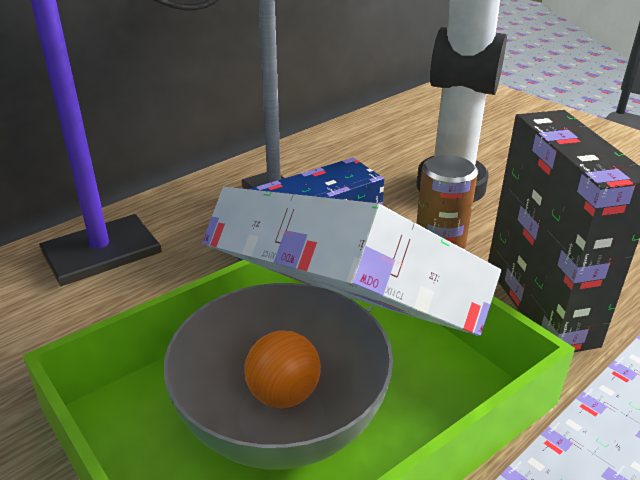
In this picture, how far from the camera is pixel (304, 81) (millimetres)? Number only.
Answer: 1140
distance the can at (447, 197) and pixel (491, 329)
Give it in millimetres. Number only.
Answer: 179
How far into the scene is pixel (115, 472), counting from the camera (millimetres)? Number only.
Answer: 565
